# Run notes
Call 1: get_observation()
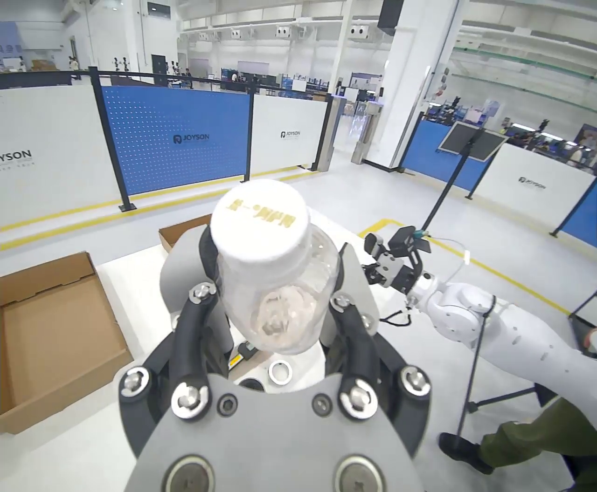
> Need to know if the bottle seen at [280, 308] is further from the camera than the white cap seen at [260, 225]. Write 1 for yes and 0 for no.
1
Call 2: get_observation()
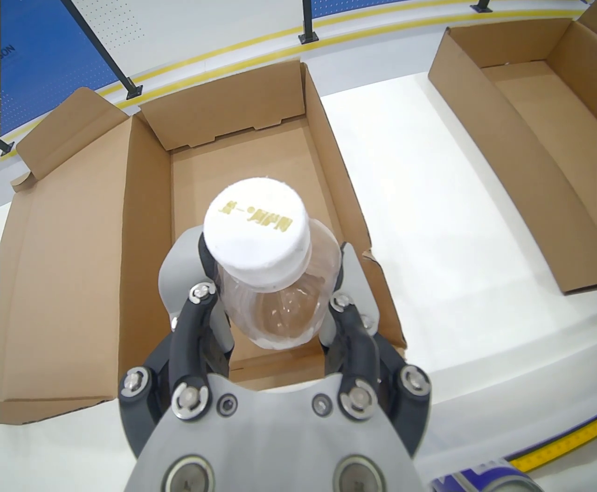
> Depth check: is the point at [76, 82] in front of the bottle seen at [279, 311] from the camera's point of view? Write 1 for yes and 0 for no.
0
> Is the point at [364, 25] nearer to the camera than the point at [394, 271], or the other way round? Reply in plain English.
Measured from the camera, the closer of the point at [394, 271] and the point at [364, 25] is the point at [394, 271].
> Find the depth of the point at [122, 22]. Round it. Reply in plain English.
The z-distance from the camera to the point at [122, 22] is 137 cm.
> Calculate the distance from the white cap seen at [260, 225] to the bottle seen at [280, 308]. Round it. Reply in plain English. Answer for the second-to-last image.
Measured in 3D, the distance from the white cap seen at [260, 225] to the bottle seen at [280, 308] is 4 cm.
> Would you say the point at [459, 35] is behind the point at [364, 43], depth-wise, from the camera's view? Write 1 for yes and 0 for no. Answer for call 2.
0
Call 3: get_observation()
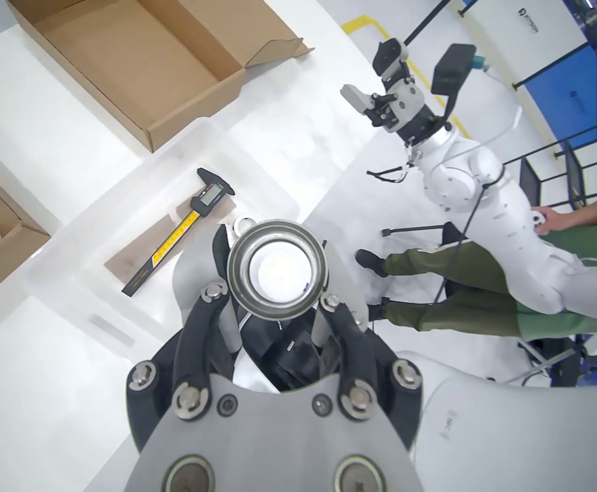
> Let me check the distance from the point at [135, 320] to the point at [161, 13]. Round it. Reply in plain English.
The distance separating the point at [135, 320] and the point at [161, 13] is roughly 55 cm.
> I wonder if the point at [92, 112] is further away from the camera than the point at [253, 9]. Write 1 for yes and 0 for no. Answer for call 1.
0
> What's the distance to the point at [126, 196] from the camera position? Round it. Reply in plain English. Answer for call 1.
From the lens, the point at [126, 196] is about 218 cm away.
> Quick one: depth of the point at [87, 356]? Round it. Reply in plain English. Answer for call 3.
From where the picture was taken, the point at [87, 356] is about 29 cm away.
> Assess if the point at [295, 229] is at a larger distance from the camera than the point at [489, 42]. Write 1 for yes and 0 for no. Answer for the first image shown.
0
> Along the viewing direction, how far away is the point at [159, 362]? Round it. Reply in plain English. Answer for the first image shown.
Looking through the camera, the point at [159, 362] is about 8 cm away.
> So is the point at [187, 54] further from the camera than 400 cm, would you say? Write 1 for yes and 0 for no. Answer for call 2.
0
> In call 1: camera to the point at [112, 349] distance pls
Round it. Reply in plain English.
The z-distance from the camera to the point at [112, 349] is 44 cm.
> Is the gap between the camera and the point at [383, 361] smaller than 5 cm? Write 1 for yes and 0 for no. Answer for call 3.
0
